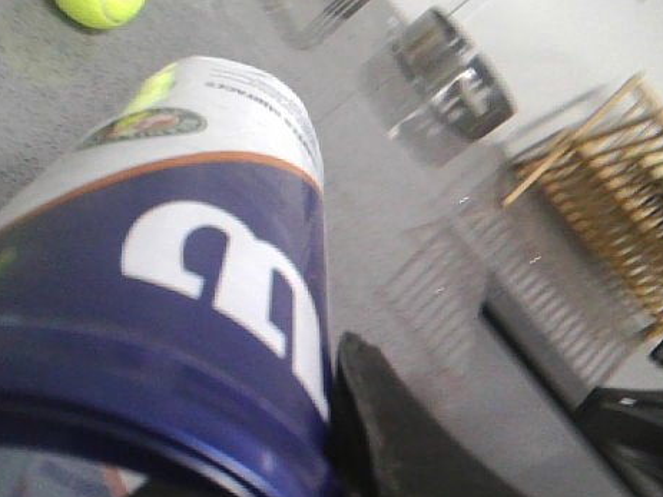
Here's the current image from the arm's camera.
camera to the spot at pixel (613, 325) distance pls
I need it in inches. Round it. Write numbers in words.
Answer: Forty-seven inches
how far away is the spot at pixel (271, 473) from the camera in this shot
I need it in inches. Round it. Write numbers in words.
Answer: Three inches
How much further from the camera does the spot at pixel (289, 112) appear to be than the spot at pixel (10, 380)? I need it in inches. Round it. Write numbers in words.
Answer: Five inches
Is the spot at pixel (552, 202) nearer the camera than the spot at pixel (351, 126), or is it the reverse?
Answer: The spot at pixel (351, 126)
